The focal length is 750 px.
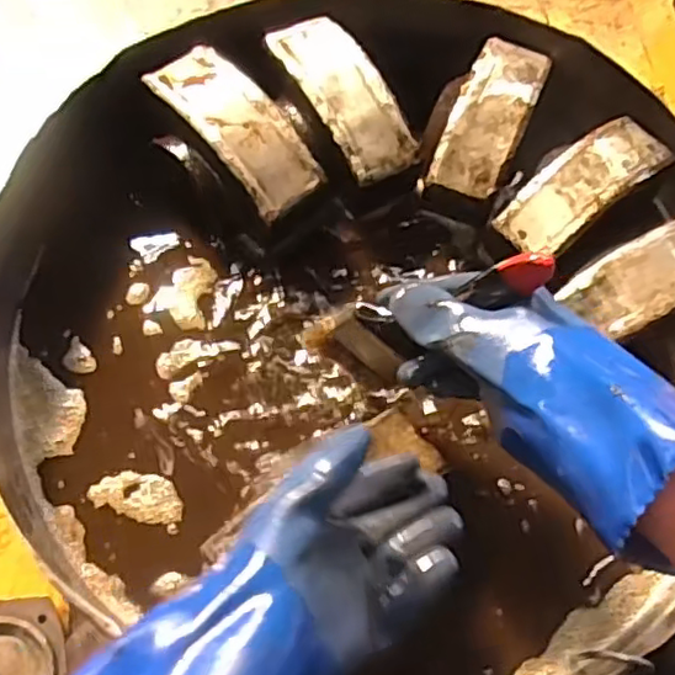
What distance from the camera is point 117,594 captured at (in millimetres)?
530

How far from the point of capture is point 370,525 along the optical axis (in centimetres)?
43.8

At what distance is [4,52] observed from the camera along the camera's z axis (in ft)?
4.022

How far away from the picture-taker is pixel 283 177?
0.607m

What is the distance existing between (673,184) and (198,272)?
1.391 feet

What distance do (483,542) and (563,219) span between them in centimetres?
25.9

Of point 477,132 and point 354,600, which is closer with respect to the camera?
point 354,600

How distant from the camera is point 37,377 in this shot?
0.596 meters

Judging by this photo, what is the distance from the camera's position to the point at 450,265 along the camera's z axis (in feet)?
2.102

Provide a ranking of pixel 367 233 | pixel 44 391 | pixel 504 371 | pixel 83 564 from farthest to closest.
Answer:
pixel 367 233, pixel 44 391, pixel 83 564, pixel 504 371

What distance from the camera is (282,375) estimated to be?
23.74 inches

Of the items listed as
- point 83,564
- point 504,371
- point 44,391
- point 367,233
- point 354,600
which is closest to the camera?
point 354,600

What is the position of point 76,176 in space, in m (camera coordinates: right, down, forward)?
(-0.207, -0.127, 0.618)

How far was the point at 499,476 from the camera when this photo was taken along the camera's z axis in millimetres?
571

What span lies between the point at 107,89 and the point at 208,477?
1.048 ft

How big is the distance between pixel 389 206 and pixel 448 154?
2.79 inches

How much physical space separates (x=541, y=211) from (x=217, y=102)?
0.892 ft

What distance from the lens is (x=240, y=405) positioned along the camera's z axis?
58.6 centimetres

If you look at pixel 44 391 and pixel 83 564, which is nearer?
pixel 83 564

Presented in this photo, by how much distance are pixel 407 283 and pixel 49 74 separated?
85.9 cm

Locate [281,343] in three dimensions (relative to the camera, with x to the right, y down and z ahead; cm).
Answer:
(-4.5, 0.5, 61.4)

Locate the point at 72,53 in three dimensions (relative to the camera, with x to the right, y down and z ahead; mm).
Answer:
(-423, -453, 1253)

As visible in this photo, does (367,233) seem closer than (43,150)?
No
